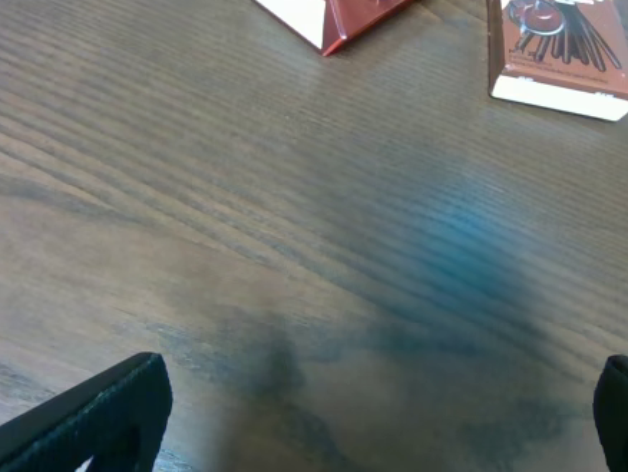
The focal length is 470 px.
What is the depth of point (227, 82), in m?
0.226
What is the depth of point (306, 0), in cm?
22.3
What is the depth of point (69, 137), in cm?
19.7
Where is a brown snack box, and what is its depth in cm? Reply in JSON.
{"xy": [562, 69], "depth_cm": 23.8}
